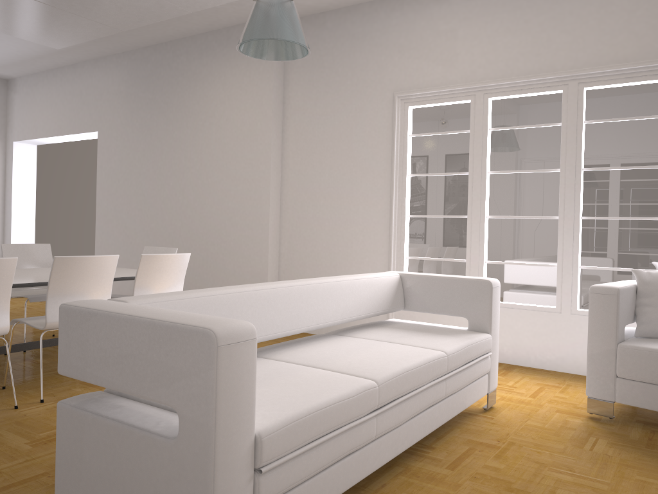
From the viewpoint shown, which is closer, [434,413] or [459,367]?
[434,413]

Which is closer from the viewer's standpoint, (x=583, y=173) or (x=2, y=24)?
(x=583, y=173)

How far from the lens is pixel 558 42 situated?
483cm

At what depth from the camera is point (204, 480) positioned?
5.34 feet

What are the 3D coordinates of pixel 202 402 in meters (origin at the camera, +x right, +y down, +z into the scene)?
(-0.36, 0.48, 1.64)

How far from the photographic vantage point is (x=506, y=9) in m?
5.08

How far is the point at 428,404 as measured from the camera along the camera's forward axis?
283 cm

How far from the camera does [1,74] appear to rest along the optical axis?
30.3ft

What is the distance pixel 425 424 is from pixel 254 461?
1.30 m

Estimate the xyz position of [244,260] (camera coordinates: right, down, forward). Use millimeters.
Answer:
(-971, 289, 6547)

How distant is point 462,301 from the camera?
3.73 metres

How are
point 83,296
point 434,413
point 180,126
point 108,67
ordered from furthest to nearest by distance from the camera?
point 108,67
point 180,126
point 83,296
point 434,413

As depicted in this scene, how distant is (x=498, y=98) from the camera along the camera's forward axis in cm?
516

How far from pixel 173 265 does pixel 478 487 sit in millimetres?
2762

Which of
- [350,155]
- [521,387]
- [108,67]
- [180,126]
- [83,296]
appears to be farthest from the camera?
[108,67]

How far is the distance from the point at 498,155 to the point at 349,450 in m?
3.63

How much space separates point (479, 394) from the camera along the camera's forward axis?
3477 millimetres

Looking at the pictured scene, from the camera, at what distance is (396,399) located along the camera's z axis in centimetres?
255

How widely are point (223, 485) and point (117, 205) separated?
6834mm

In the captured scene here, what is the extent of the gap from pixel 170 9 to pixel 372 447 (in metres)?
4.96

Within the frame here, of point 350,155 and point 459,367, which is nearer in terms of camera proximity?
point 459,367

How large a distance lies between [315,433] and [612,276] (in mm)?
3536

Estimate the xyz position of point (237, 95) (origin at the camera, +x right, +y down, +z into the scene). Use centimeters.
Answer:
(-107, -162, 663)
